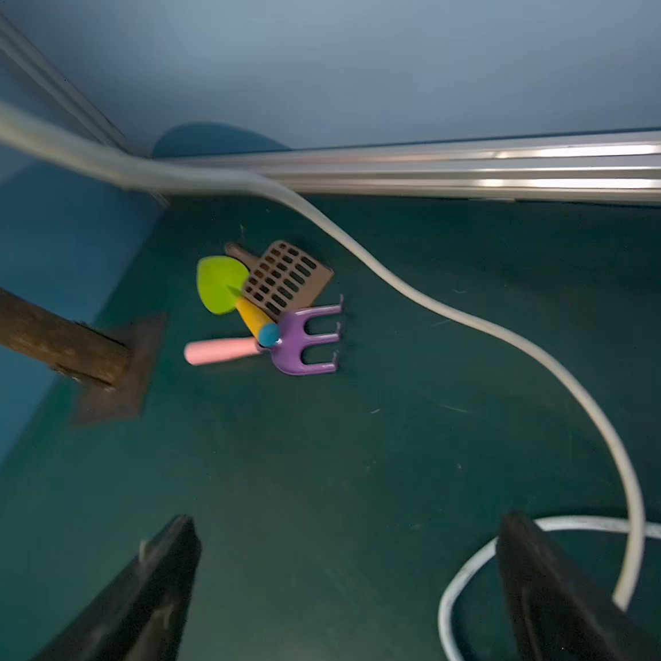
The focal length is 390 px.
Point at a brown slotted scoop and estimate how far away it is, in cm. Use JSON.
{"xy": [288, 276], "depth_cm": 45.5}
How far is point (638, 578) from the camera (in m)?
0.226
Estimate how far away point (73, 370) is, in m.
0.482
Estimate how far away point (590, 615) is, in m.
0.062
